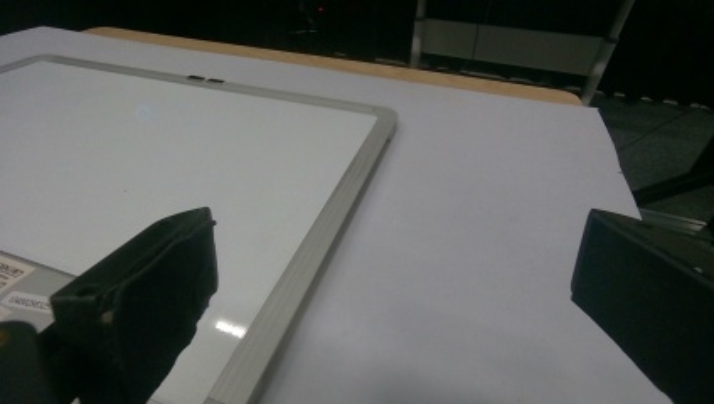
| camera range to the spot at pixel [669, 47] | 172.1 cm |
| the spot at pixel [379, 197] distance from lens | 25.8 cm |
| distance from camera to the spot at pixel [588, 152] | 31.7 cm |
| the spot at pixel [669, 47]–the spot at pixel [458, 118] distance | 204.6 cm |
